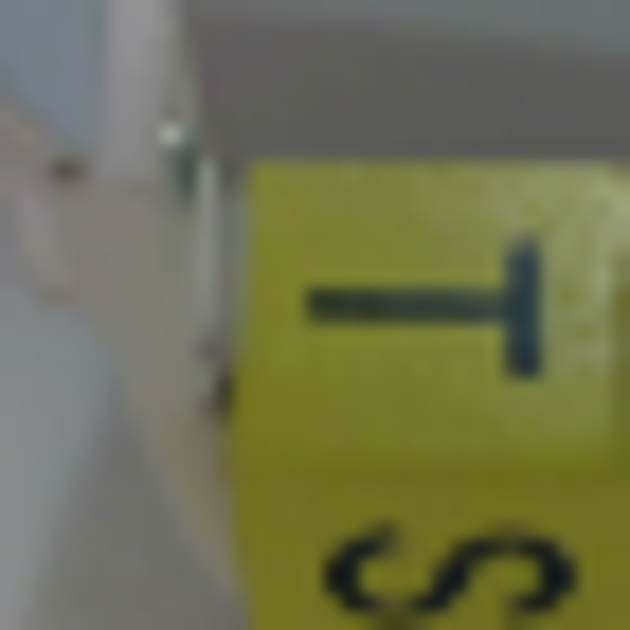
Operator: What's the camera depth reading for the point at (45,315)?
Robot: about 0.226 m
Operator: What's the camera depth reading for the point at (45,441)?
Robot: about 0.215 m
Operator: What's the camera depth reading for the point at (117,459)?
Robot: about 0.212 m
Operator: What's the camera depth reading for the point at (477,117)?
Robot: about 0.234 m
